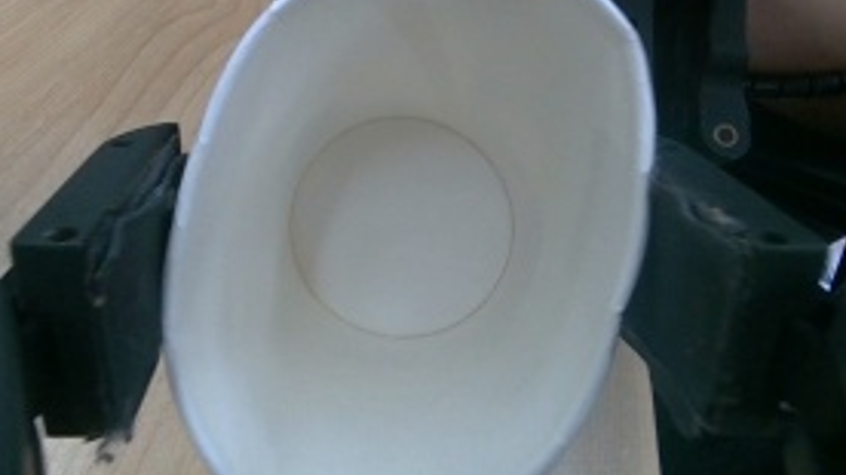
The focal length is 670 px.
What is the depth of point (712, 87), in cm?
13.0
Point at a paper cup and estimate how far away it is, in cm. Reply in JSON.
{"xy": [406, 237], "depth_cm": 12.9}
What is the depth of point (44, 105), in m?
0.25
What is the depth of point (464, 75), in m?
0.11
